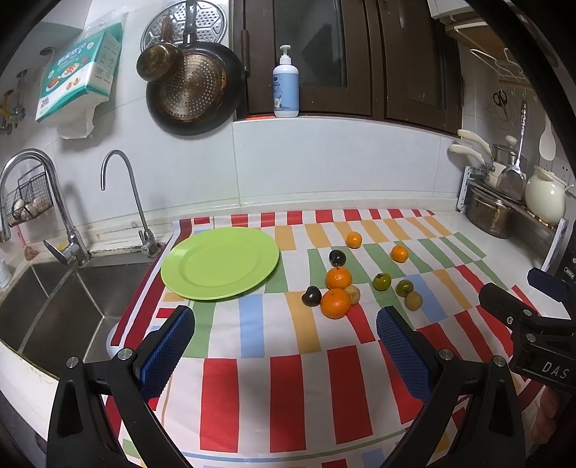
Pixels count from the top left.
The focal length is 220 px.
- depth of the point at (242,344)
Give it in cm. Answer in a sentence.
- The point at (242,344) is at a depth of 24.9 cm.
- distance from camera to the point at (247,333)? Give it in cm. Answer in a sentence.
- The range from the camera to the point at (247,333) is 26.4 cm.
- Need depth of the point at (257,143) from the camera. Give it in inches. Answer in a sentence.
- The point at (257,143) sits 18.1 in from the camera.
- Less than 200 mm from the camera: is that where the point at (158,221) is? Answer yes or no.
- no
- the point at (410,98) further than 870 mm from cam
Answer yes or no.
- no
